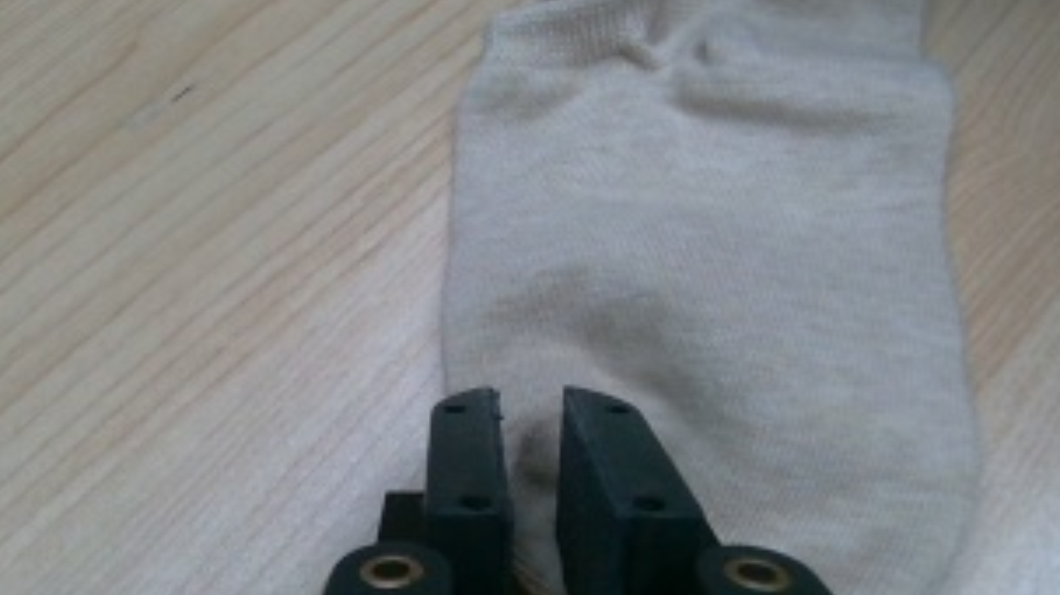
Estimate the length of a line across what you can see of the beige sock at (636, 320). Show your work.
Actual size ≈ 7.3 cm
Edges: (446, 320), (956, 320)
Apparent size = 956 - 446 = 510 px
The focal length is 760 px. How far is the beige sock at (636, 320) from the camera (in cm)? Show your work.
Distance from the camera = focal length · actual size / apparent size = 760 · 7.3 / 510 = 10.9 cm
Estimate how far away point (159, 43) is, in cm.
16.6
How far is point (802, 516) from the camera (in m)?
0.092
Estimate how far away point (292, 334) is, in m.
0.133
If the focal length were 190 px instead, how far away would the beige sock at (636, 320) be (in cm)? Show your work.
Distance from the camera = focal length · actual size / apparent size = 190 · 7.3 / 510 = 2.7 cm
